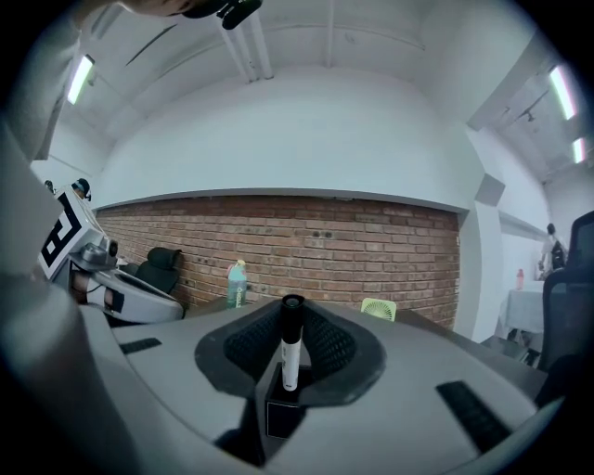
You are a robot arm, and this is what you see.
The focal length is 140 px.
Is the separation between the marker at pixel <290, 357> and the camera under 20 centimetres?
Yes
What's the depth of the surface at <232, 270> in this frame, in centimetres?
53.9 centimetres
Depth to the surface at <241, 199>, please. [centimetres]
91.3 centimetres
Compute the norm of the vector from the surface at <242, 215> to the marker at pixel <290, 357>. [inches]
35.1 inches
